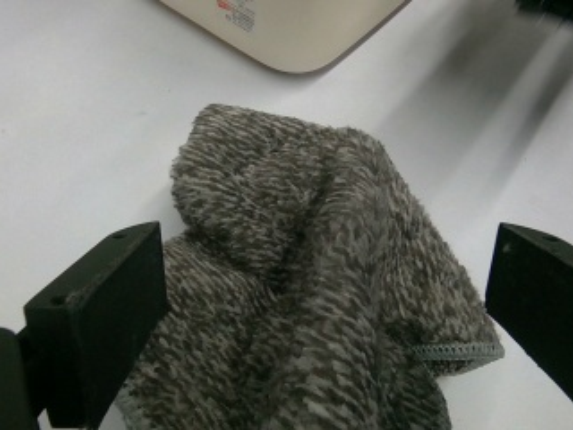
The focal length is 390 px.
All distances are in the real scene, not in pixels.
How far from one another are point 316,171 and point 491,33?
0.22 m

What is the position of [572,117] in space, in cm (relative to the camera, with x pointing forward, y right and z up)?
(23.4, 17.5, 6.0)

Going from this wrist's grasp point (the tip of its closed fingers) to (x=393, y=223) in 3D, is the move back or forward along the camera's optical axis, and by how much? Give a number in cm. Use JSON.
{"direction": "forward", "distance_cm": 2.6}

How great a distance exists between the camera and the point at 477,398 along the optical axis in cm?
15.6

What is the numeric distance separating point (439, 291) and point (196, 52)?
0.20m

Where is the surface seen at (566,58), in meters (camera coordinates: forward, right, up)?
(0.259, 0.191, 0.107)

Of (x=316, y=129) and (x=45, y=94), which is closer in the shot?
(x=316, y=129)

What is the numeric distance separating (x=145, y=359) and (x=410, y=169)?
0.520 feet

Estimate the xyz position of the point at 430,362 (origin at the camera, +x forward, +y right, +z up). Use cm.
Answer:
(13.2, 5.0, -5.1)

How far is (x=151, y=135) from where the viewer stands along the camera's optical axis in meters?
0.21

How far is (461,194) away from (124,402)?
0.18m

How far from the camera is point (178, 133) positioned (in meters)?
0.21

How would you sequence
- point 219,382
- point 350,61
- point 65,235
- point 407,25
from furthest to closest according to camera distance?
point 407,25, point 350,61, point 65,235, point 219,382

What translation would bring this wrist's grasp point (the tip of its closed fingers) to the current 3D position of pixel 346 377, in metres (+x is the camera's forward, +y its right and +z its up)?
(-0.032, 0.001, -0.026)

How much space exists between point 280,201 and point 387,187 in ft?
0.13

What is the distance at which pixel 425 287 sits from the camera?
13.5 centimetres

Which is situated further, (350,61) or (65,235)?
(350,61)

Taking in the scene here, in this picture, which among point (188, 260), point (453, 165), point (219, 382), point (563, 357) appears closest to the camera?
point (563, 357)

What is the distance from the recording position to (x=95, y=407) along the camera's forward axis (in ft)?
0.22

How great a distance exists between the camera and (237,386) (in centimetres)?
11.1

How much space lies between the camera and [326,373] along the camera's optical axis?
8.1 cm

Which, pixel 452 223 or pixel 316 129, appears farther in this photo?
pixel 452 223

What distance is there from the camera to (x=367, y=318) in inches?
3.55

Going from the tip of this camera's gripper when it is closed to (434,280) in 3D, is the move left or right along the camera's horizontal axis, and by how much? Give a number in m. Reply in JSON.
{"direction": "right", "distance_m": 0.041}

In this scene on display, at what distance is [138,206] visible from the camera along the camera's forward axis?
0.624ft

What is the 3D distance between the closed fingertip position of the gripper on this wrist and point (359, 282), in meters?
0.02

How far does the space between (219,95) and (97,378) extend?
0.615 ft
